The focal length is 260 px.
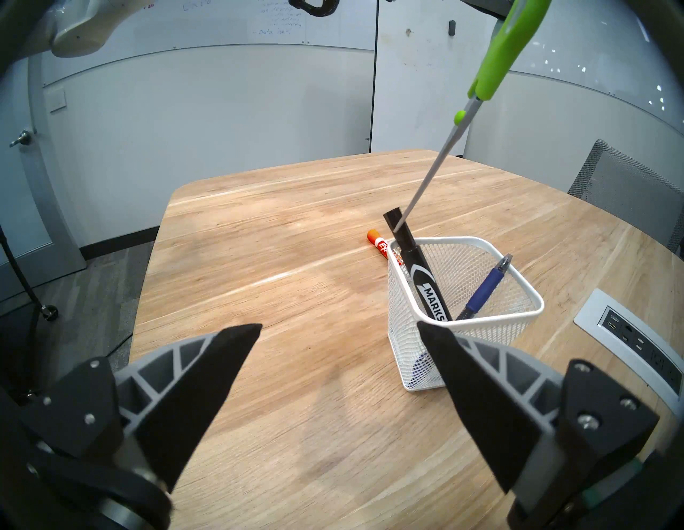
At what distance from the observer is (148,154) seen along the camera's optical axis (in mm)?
1525

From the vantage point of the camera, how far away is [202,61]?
139.3cm

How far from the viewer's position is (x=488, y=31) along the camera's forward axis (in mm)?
1928

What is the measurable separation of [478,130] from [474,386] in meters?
3.056

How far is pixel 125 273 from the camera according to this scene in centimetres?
149.5

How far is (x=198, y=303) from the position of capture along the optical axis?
30.8cm

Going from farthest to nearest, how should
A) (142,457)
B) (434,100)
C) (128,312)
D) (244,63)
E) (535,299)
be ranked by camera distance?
(434,100) > (244,63) > (128,312) > (535,299) > (142,457)

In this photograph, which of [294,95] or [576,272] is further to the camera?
[294,95]

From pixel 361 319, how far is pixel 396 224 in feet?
0.433

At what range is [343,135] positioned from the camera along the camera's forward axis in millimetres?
2138

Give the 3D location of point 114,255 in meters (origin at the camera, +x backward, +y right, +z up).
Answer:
(-1.652, -1.603, 0.010)

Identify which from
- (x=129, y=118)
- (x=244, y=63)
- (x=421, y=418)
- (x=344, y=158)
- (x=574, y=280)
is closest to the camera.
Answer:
(x=421, y=418)

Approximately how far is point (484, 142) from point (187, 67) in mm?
2624

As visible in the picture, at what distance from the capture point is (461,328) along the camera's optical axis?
0.148 meters

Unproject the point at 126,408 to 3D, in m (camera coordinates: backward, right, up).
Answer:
(-0.055, -0.054, -0.039)

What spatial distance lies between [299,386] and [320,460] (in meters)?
0.065

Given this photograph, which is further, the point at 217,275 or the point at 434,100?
the point at 434,100

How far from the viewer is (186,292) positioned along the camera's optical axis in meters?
0.321

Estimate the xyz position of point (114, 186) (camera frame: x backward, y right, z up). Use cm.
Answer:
(-150.7, -148.3, 47.3)

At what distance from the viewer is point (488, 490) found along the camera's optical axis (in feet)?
0.495

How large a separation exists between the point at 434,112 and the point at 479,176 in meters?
1.823

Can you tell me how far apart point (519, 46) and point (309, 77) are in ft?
6.789

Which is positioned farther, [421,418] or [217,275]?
[217,275]
